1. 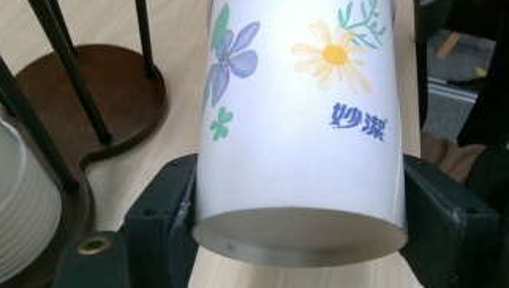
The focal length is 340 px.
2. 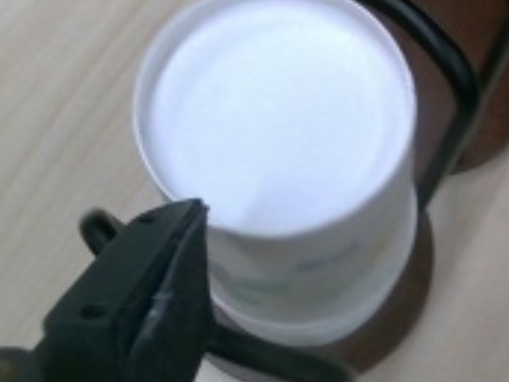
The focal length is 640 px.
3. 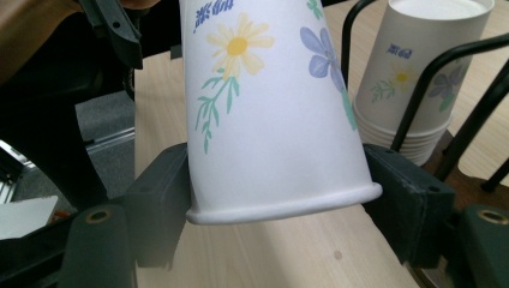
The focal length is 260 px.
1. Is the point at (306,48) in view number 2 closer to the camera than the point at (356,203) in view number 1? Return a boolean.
False
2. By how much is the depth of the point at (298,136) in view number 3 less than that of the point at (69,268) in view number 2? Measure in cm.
20.8 cm.
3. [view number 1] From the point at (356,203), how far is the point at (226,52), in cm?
Approx. 4.5 cm.
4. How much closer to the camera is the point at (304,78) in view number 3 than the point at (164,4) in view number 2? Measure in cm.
23.9 cm.
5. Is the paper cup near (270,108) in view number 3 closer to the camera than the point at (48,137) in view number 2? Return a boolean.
True
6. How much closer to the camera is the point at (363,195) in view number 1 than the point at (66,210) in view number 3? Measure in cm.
88.1 cm.
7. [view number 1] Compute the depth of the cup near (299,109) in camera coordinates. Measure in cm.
Approx. 7.0 cm.
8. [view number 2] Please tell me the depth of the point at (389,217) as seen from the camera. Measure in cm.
Approx. 14.3 cm.
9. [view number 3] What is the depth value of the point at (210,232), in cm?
Approx. 21.9 cm.
